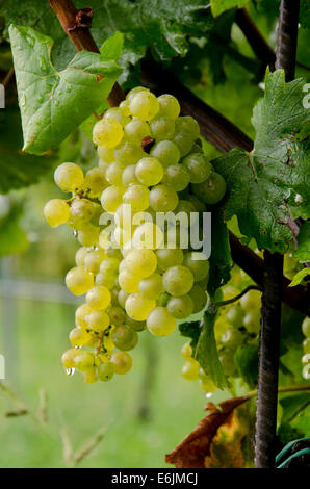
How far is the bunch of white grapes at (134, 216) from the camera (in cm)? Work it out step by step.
Edge pixels: (141, 87), (91, 383)
True size ≈ 18.3 cm
Apparent size = √((141 − 91)² + (383 − 87)²) = 300 px
Focal length ≈ 1270 px
Distance = focal length × true size / apparent size = 1270 × 18.3 / 300 = 77.5 cm
